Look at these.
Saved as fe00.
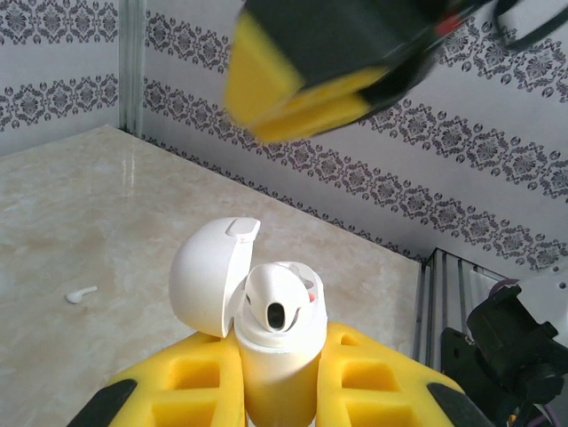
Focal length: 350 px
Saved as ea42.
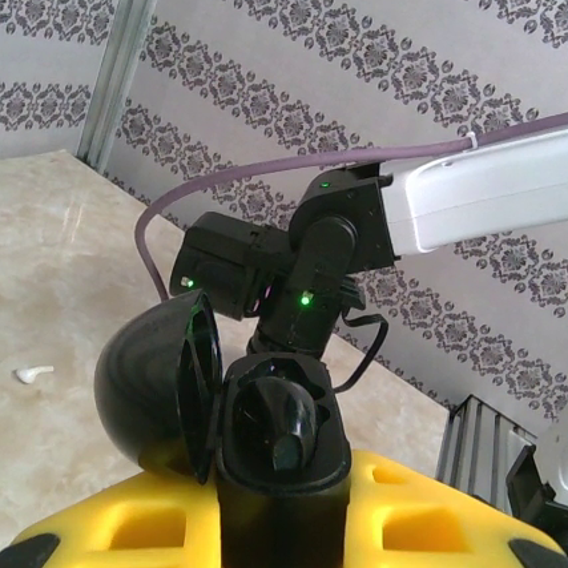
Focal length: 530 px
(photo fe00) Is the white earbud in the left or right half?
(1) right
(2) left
2
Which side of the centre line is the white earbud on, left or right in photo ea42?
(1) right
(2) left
2
